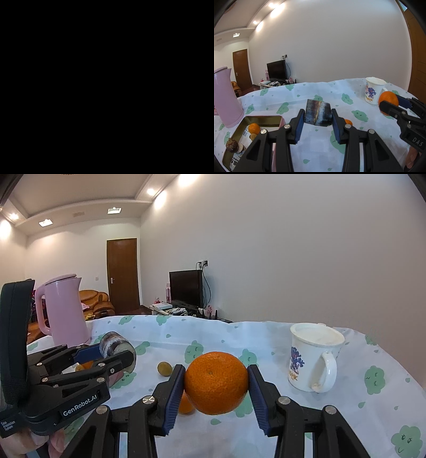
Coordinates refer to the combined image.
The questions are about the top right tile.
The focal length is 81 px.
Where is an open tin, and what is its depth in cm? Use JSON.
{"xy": [263, 119], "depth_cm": 18.7}
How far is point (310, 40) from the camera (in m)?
1.23
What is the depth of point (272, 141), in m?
0.06
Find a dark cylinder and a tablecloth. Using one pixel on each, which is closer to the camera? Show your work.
Dark cylinder: pixel (318, 114), depth ≈ 9.9 cm
Tablecloth: pixel (307, 95), depth ≈ 33.8 cm
Depths: 9.9 < 33.8
Closer to the camera: dark cylinder
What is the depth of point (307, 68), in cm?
147.3
